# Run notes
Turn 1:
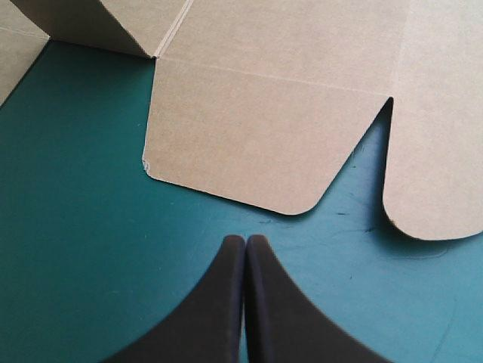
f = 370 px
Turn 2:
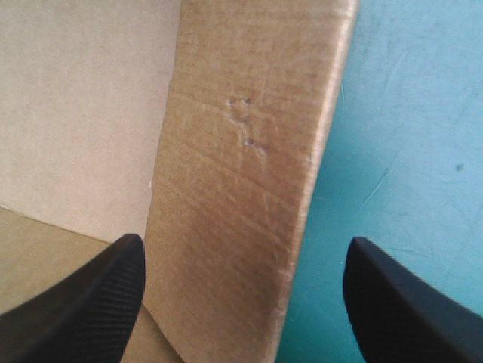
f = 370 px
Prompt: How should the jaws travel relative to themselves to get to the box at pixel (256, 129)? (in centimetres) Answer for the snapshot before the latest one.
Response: right: 1.0 cm, up: 0.3 cm, forward: 15.3 cm

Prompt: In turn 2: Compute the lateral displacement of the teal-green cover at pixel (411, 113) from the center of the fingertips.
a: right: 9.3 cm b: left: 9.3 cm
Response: a

